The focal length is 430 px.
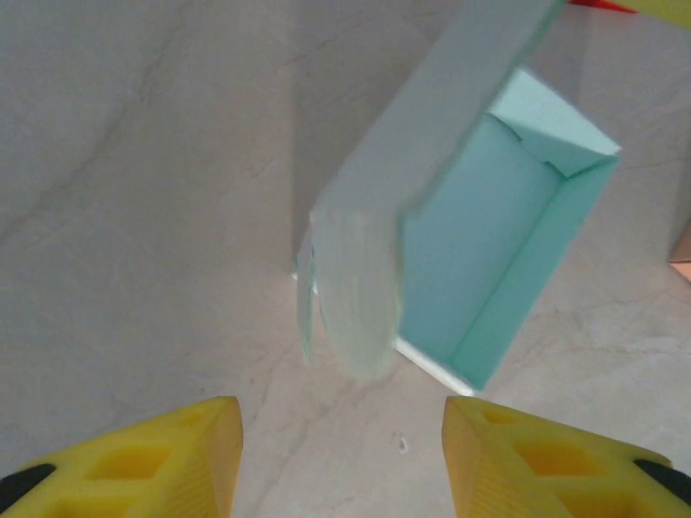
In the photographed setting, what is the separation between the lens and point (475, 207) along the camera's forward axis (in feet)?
0.810

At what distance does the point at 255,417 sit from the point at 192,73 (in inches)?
7.34

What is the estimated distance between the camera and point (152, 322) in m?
0.215

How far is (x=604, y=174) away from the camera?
0.221 meters

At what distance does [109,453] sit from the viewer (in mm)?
68

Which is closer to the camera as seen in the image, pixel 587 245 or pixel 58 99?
pixel 58 99

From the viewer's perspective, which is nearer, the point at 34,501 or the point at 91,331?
the point at 34,501

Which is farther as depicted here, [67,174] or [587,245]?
[587,245]

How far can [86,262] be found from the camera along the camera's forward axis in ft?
0.697

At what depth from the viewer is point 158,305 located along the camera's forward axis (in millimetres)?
216

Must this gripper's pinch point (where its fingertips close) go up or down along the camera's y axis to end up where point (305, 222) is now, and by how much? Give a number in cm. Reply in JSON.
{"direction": "up", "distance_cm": 5.6}

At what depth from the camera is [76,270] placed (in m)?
0.211

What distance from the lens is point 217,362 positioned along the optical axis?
8.59 inches

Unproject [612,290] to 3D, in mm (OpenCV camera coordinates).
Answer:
(168, 19, 258)

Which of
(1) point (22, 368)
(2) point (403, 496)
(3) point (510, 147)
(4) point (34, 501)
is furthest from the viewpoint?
(3) point (510, 147)

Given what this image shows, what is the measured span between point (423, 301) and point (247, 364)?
0.101 metres

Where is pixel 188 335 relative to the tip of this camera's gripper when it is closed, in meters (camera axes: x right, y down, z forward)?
(-0.078, 0.003, 0.124)

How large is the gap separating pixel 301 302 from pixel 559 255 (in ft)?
0.437

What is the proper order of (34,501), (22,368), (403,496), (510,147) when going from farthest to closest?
(510,147), (403,496), (22,368), (34,501)

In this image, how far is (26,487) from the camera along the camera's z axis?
0.058 metres

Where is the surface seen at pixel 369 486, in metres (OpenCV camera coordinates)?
(0.016, 0.121, 0.225)

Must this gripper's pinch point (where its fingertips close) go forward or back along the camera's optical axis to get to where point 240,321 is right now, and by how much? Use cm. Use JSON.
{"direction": "forward", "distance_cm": 12.9}

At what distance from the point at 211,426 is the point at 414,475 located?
188 mm

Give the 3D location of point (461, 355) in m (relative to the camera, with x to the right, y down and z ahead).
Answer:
(0.066, 0.052, 0.230)

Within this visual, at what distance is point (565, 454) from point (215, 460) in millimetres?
60

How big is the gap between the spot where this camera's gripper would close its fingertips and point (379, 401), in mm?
145

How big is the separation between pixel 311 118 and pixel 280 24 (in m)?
0.057
